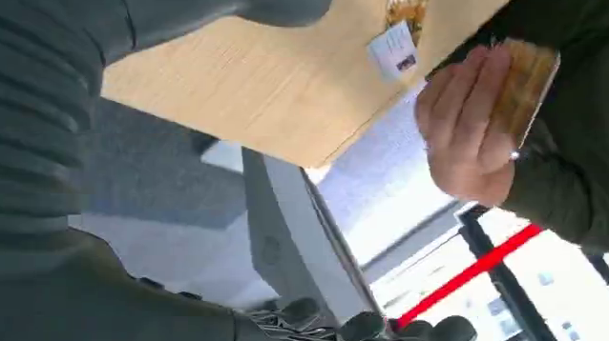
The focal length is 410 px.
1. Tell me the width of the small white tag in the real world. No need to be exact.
50mm
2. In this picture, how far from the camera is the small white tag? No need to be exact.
493mm
